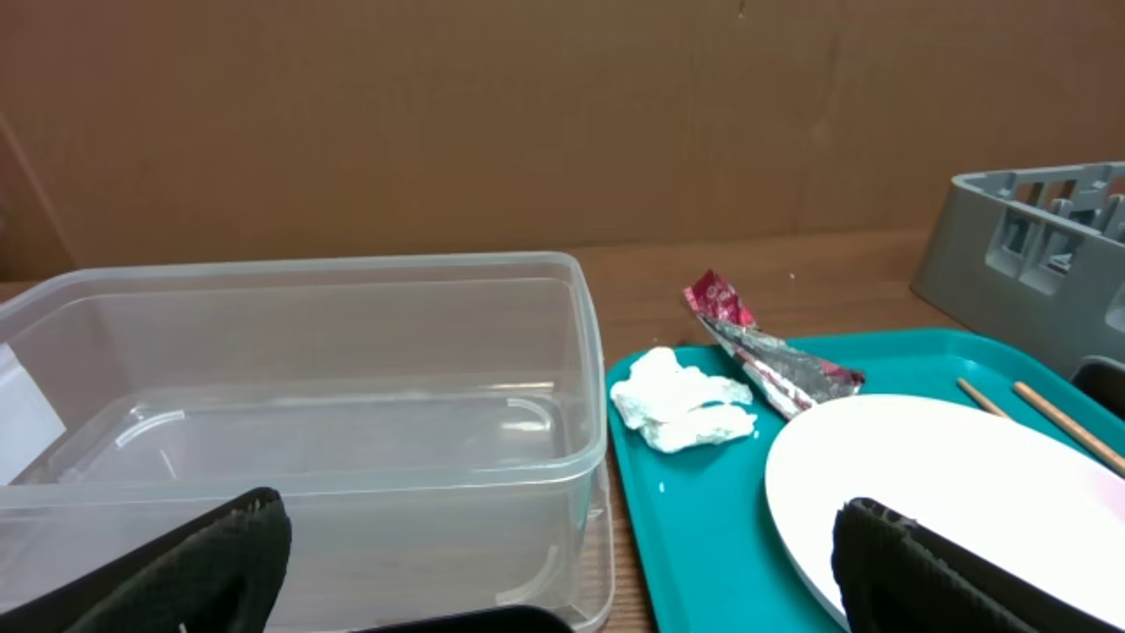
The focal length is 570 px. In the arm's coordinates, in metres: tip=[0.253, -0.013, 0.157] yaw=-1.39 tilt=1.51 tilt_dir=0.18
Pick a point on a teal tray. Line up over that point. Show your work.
Teal tray: pixel (725, 582)
Spot straight below the gripper: below the image
Gap right in the image ≈ 0.075 m
Gap up in the image ≈ 0.106 m
Image right, in the arm's axes = (cos(yaw), sin(yaw)) = (cos(-1.39), sin(-1.39)) = (0.180, -0.984)
Image up, in the arm's axes = (-sin(yaw), cos(yaw)) = (0.984, 0.180)
Move = gap right × image right + gap up × image up = 0.075 × (0.180, -0.984) + 0.106 × (0.984, 0.180) = (0.118, -0.055) m
New position = tip + move = (0.253, -0.013) + (0.118, -0.055) = (0.371, -0.068) m
Distance to move = √(0.118² + (-0.055)²) = 0.130 m
Lined up before the move (within 0.02 m)? 0.130 ≥ 0.02, so no
